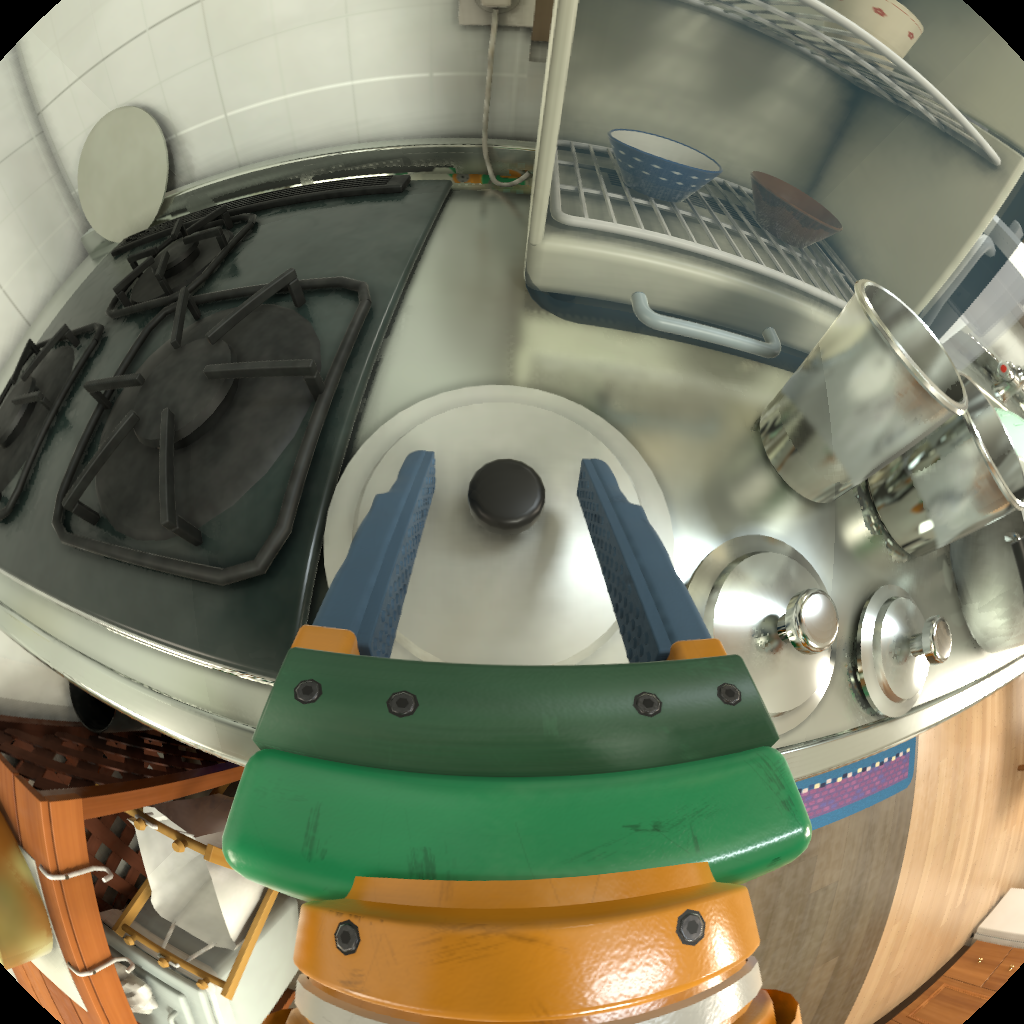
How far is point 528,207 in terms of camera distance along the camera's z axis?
359 mm

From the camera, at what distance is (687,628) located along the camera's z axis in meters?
0.084

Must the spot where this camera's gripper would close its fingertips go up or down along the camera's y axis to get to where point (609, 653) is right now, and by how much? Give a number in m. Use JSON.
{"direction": "down", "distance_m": 0.081}

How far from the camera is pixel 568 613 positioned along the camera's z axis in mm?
176

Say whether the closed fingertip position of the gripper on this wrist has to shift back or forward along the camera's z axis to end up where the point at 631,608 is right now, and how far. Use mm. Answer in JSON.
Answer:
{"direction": "back", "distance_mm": 70}

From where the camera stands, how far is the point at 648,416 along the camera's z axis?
249 millimetres

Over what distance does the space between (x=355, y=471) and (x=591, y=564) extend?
0.427 ft

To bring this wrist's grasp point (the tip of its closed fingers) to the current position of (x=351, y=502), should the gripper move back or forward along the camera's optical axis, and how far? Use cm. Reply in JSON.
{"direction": "forward", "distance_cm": 3.2}

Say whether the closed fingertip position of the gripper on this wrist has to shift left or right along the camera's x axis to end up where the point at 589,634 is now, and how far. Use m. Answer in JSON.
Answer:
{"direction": "right", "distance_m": 0.036}

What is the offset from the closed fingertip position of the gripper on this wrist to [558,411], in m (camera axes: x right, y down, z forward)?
(0.028, -0.042, 0.063)

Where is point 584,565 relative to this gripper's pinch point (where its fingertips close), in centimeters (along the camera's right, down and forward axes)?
(3.5, 4.0, 1.7)

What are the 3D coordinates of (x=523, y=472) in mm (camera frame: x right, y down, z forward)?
(5, -16, 167)

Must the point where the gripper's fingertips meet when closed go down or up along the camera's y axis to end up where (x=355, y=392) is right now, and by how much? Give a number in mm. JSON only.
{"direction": "up", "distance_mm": 56}

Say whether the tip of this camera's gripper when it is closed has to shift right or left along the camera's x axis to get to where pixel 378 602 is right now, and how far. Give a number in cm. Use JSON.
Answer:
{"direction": "left", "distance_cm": 2.8}

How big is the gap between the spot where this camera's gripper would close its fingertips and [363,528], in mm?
73

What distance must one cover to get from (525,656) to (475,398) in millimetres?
144

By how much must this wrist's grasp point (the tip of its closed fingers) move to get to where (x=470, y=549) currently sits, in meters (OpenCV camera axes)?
(-0.016, 0.033, 0.013)

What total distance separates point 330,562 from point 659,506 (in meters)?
0.173

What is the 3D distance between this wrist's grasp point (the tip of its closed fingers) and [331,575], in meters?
0.100

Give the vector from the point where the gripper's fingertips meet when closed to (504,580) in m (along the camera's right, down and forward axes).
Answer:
(-0.001, 0.046, 0.010)
